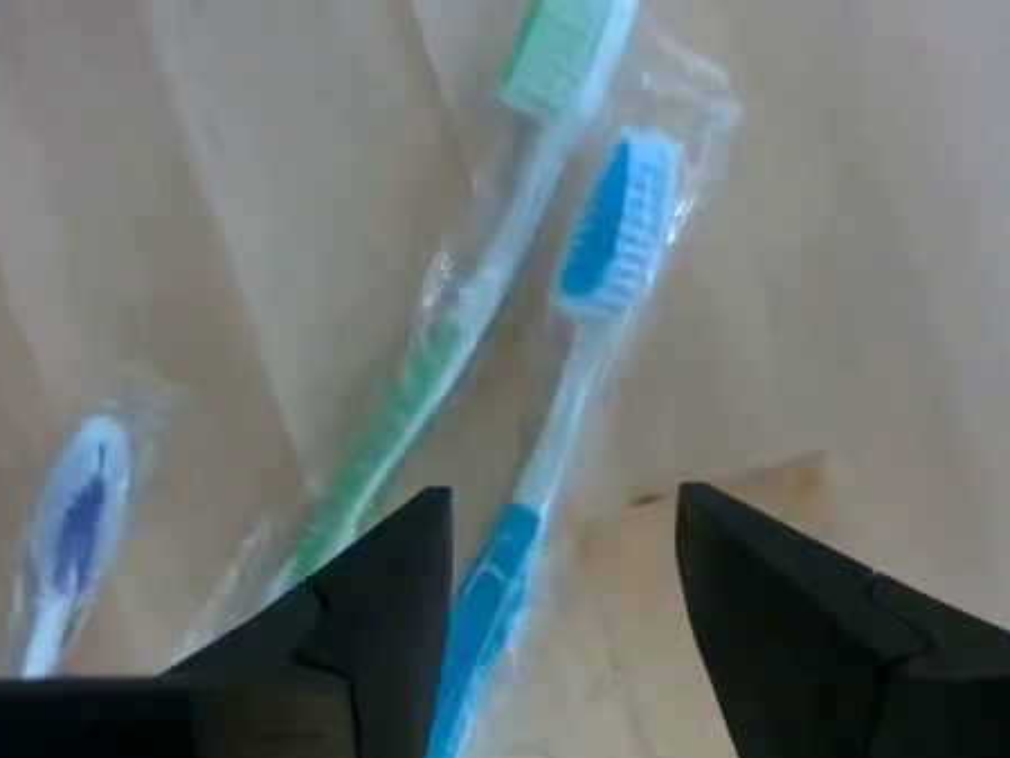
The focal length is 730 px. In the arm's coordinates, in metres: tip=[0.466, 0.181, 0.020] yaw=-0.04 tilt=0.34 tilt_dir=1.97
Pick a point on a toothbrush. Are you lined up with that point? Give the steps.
Toothbrush: pixel (619, 244)
Spot straight below the gripper: (586, 495)
Gap right in the picture ≈ 0.005 m
Gap up in the picture ≈ 0.042 m
Picture right, in the arm's axes = (cos(yaw), sin(yaw)) = (cos(-0.04), sin(-0.04)) = (0.999, -0.040)
Picture up, in the arm's axes = (-sin(yaw), cos(yaw)) = (0.040, 0.999)
Move = gap right × picture right + gap up × picture up = 0.005 × (0.999, -0.040) + 0.042 × (0.040, 0.999) = (0.007, 0.042) m
Goal = tip + move = (0.466, 0.181) + (0.007, 0.042) = (0.473, 0.223) m
Length of the move = √(0.007² + 0.042²) = 0.043 m
Lined up (within 0.02 m)? 0.043 ≥ 0.02, so no
